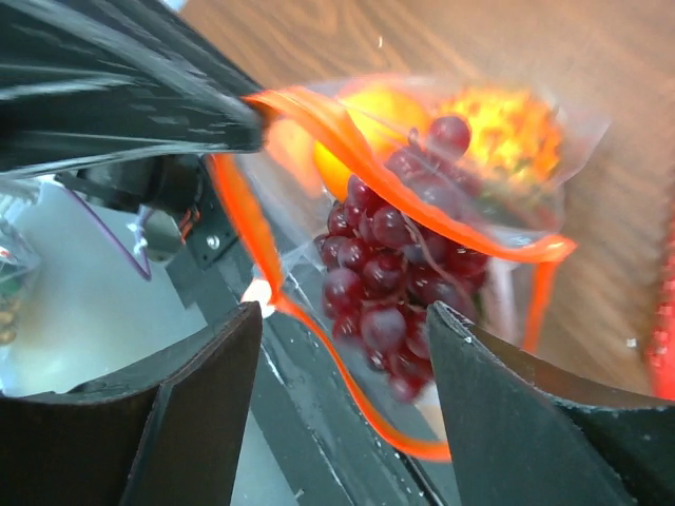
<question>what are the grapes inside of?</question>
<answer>a clear plastic bag</answer>
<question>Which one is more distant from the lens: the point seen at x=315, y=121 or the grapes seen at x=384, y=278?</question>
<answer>the grapes</answer>
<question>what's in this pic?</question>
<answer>A close-up from a gripper with dark fingers, showing a clear bag with bright orange edging that holds red grapes and orange and yellow items, with a wood-look surface behind it.</answer>
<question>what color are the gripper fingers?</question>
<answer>black / dark grey</answer>
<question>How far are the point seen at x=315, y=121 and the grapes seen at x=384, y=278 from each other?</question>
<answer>9.1 cm</answer>
